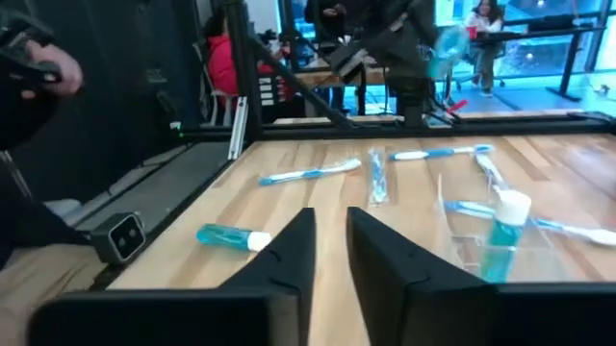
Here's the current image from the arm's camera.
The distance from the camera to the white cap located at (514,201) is 229 mm.
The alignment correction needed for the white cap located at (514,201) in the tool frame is 142 mm right and 46 mm down.
